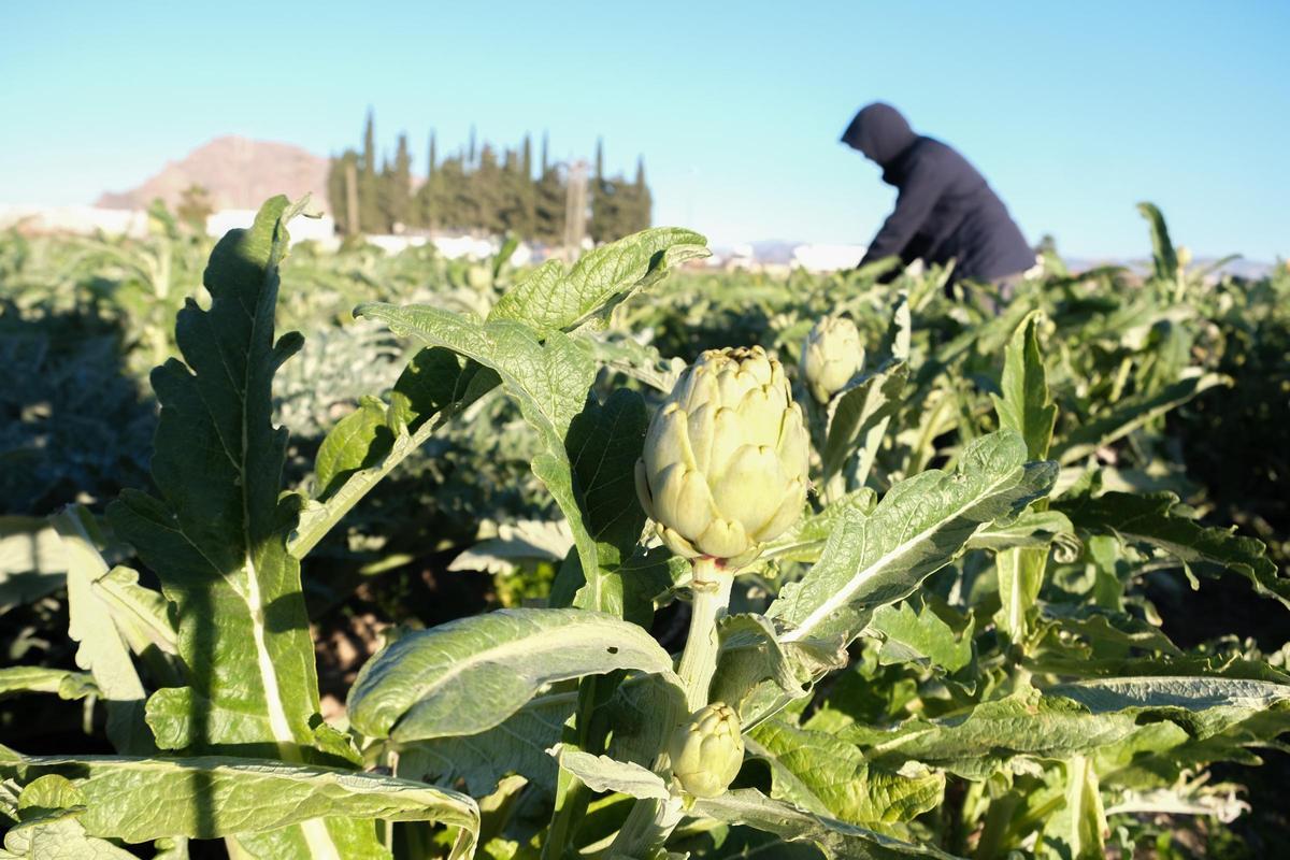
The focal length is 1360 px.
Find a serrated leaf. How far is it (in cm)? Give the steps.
Location: (490, 668)
Endpoints: (350, 702), (645, 632)
Apparent size = √((645 - 350)² + (702 - 632)²) = 303 px
Actual size ≈ 14.6 cm
Depth = focal length × actual size / apparent size = 1360 × 14.6 / 303 = 65.5 cm
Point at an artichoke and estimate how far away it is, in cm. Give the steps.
Location: (724, 458)
Endpoints: (705, 554), (747, 349)
Apparent size = √((747 - 705)² + (554 - 349)²) = 209 px
Actual size ≈ 10.1 cm
Depth = focal length × actual size / apparent size = 1360 × 10.1 / 209 = 65.7 cm
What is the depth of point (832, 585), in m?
0.671
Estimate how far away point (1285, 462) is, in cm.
86.1
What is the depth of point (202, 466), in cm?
67.5
